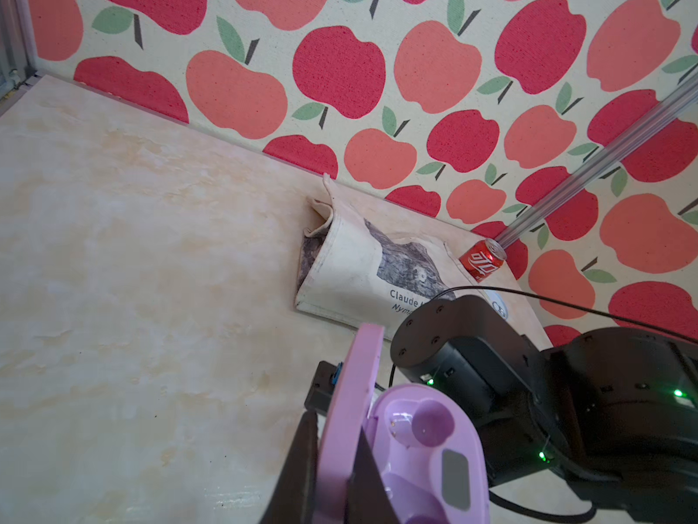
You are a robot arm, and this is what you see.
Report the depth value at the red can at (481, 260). The red can at (481, 260) appears at a camera distance of 24 inches.
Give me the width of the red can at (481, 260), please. The true width of the red can at (481, 260) is 3 inches.
